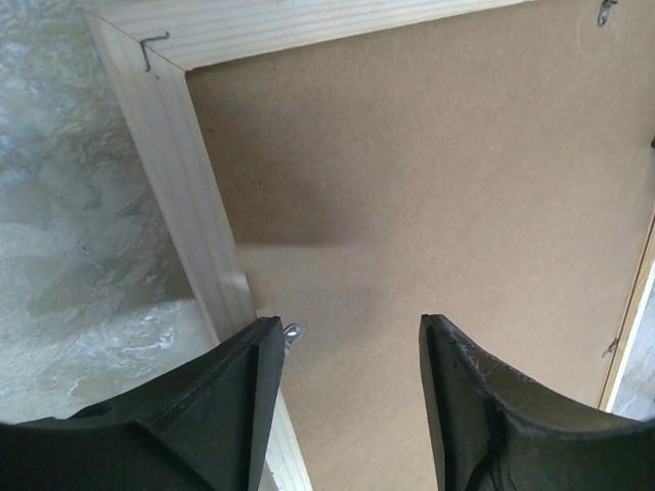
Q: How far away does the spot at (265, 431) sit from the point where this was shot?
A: Approximately 12.5 centimeters.
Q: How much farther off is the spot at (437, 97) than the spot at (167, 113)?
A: My estimate is 4.8 centimeters.
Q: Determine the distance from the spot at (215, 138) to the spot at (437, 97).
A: It comes to 8.5 centimeters.
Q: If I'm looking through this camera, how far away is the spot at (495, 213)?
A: I'd say 21.2 centimeters.
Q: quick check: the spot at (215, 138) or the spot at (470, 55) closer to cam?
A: It's the spot at (215, 138).
